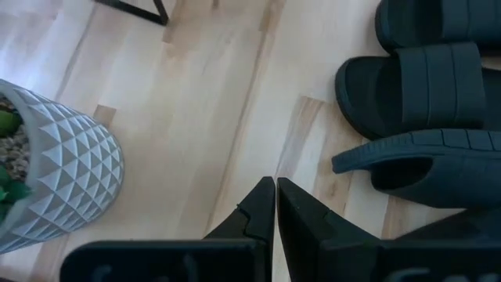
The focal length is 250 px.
How far does the black slide at (434, 167) lie from the point of view of this shot (inches)? Leave out the unit. 7.9
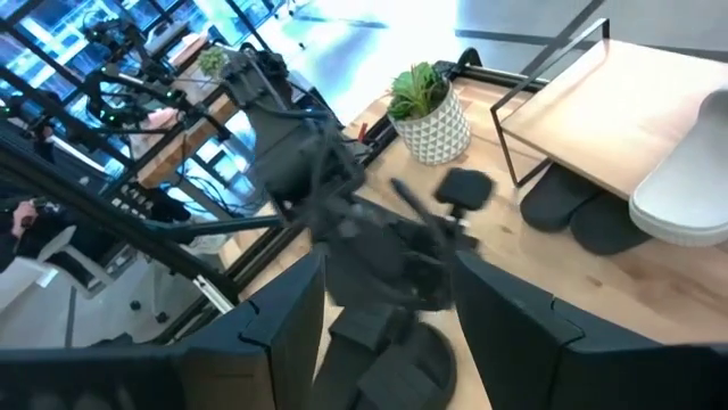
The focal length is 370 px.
How far does the light grey slide at (678, 201) lie from the point of view of this shot (inches)? Leave out the unit. 12.5
